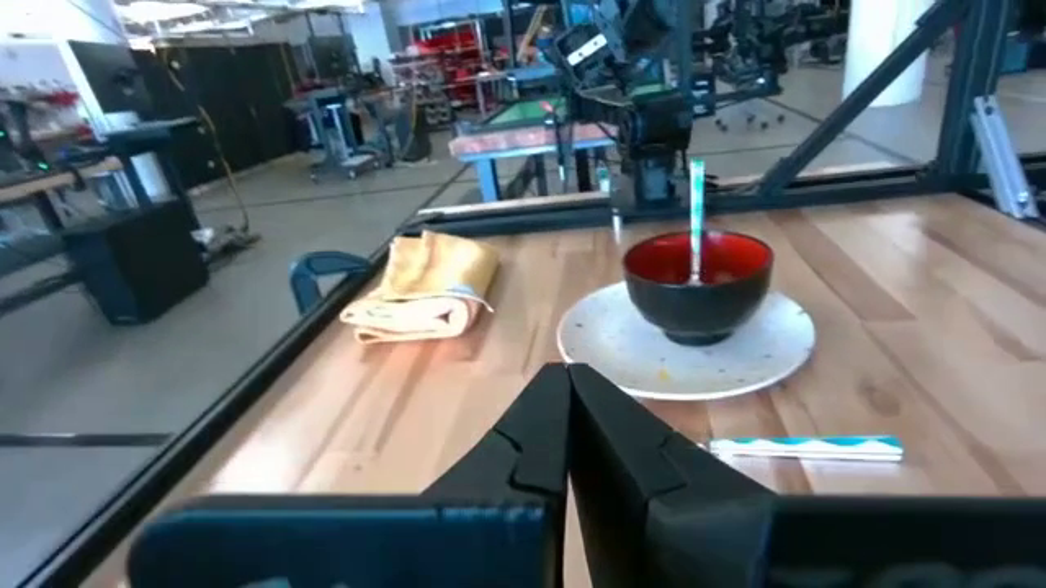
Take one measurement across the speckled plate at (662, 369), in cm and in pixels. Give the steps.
True size ≈ 19.6 cm
Edge pixels: (557, 336), (812, 352)
Size in the image = √((812 - 557)² + (352 - 336)²) = 256 px
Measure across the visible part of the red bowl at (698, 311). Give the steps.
True size ≈ 10.1 cm
Edge pixels: (628, 288), (767, 288)
Size in the image = 767 - 628 = 139 px
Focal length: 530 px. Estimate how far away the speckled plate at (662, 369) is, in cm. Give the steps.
Depth = focal length × true size / size in the image = 530 × 19.6 / 256 = 40.6 cm
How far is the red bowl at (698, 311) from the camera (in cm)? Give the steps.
Depth = focal length × true size / size in the image = 530 × 10.1 / 139 = 38.5 cm
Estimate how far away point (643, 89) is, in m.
0.636
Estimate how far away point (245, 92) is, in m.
5.119
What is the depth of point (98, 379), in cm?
249.2
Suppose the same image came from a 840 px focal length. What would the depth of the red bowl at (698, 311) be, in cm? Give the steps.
Depth = focal length × true size / size in the image = 840 × 10.1 / 139 = 61.0 cm
